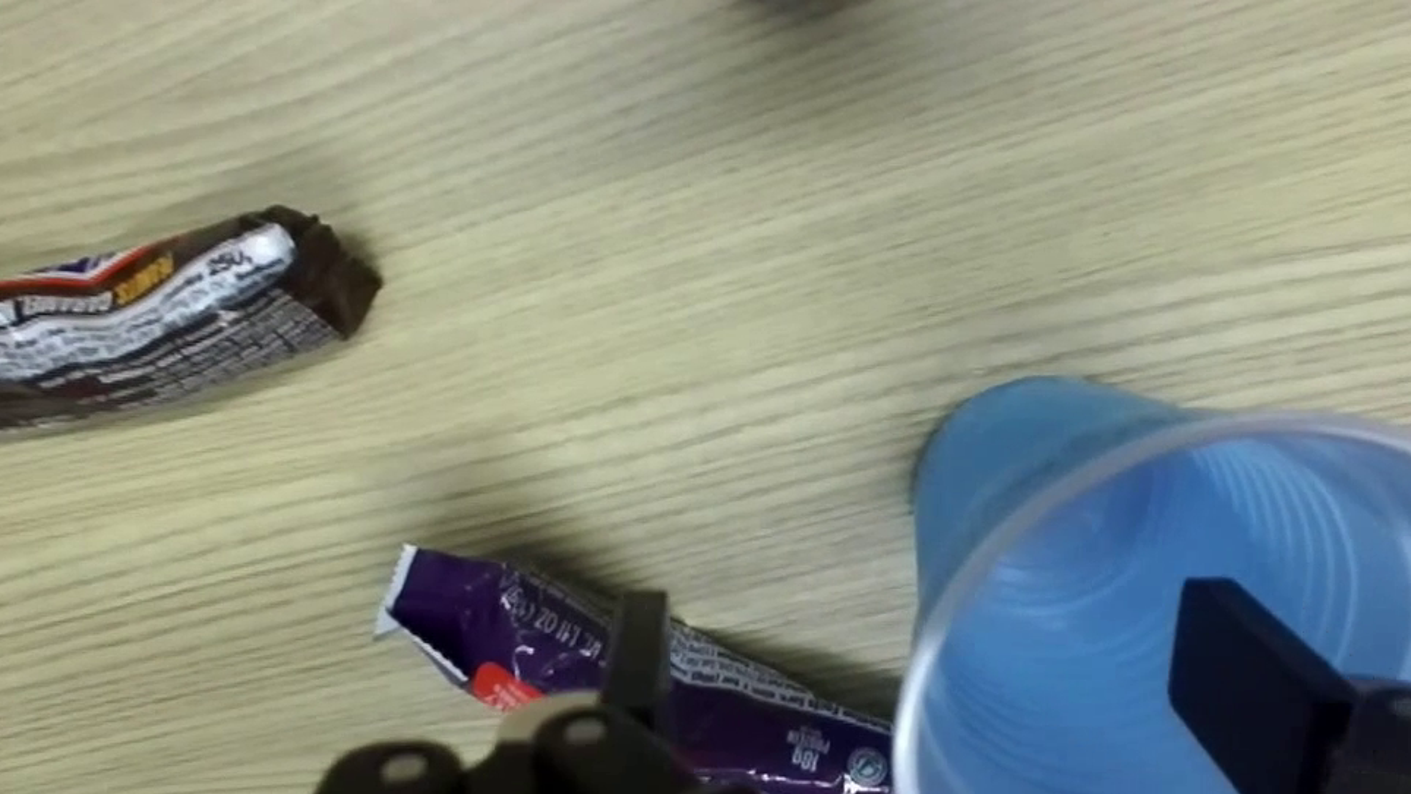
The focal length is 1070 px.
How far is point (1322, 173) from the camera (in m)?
0.233
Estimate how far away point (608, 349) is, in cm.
25.3
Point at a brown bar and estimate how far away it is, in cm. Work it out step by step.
Position in the image: (97, 331)
Opposite edges: (74, 261), (114, 415)
Span in the image = sqrt((114 - 74)^2 + (415 - 261)^2) = 159 px
Actual span: about 3.4 cm
Distance from the camera = focal length * actual span / span in the image = 1070 * 3.4 / 159 = 22.9 cm
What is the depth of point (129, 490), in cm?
27.0
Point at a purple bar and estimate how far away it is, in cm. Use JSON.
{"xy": [761, 734], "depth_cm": 24.8}
